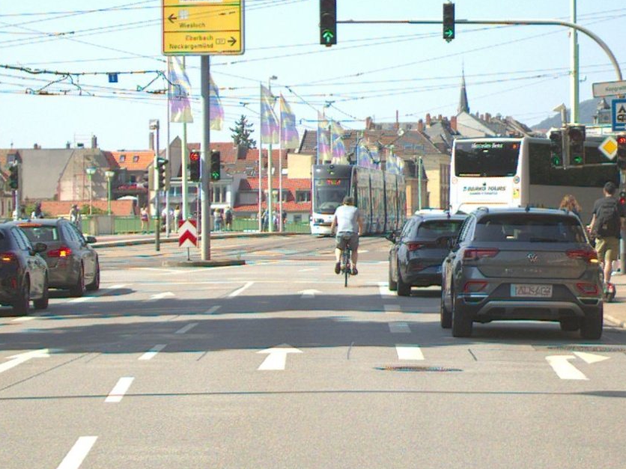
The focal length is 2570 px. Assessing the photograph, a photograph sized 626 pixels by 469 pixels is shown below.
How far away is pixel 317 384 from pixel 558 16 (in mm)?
38339

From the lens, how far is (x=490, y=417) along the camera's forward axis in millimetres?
18105

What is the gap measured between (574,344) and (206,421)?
34.0ft

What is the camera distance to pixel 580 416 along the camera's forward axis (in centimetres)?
1825

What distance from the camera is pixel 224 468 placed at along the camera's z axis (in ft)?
48.1

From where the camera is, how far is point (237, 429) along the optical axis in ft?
56.1

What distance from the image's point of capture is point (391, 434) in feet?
54.9

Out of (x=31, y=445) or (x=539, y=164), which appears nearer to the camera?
(x=31, y=445)

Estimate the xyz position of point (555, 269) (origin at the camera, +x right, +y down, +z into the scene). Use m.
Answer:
(2.78, 0.40, 29.39)

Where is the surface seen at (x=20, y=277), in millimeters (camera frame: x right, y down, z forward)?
(-4464, 648, 39294)

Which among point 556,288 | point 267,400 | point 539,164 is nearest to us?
point 267,400

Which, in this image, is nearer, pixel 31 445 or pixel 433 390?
pixel 31 445

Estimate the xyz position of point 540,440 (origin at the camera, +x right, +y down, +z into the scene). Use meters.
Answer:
(1.47, 1.32, 16.55)

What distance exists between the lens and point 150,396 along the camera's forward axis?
20.1m

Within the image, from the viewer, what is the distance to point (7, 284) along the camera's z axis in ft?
128

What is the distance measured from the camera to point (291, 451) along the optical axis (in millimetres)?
15559

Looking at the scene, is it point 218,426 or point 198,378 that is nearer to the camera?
point 218,426

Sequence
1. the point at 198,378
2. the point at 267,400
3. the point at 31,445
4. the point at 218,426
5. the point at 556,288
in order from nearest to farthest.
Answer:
the point at 31,445 → the point at 218,426 → the point at 267,400 → the point at 198,378 → the point at 556,288

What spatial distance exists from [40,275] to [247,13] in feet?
108

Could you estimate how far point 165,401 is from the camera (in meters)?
19.5

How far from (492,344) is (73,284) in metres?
16.1

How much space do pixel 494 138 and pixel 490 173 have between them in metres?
0.94

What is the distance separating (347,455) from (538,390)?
5640mm
